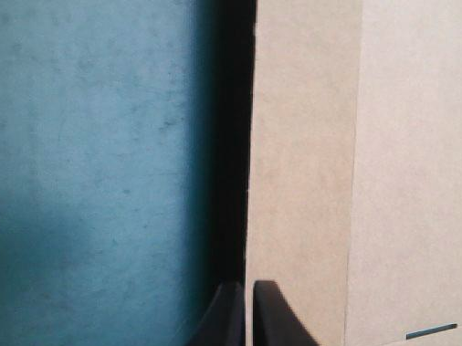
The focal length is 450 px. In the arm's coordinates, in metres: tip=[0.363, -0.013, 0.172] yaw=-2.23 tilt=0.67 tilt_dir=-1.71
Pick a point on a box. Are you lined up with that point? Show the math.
Box: at (393, 183)
Where the gripper would land, going straight down: (123, 261)
Error right in the picture ≈ 0.185 m
Error up in the picture ≈ 0.029 m
Picture right, in the arm's axes = (cos(yaw), sin(yaw)) = (cos(-2.23), sin(-2.23)) = (-0.612, -0.790)
Picture up, in the arm's axes = (-sin(yaw), cos(yaw)) = (0.790, -0.612)
Move = error right × picture right + error up × picture up = 0.185 × (-0.612, -0.790) + 0.029 × (0.790, -0.612) = (-0.090, -0.164) m
New position = tip + move = (0.363, -0.013) + (-0.090, -0.164) = (0.273, -0.177) m
Distance to move = √((-0.090)² + (-0.164)²) = 0.187 m
Lined up (within 0.02 m)? 0.187 ≥ 0.02, so no
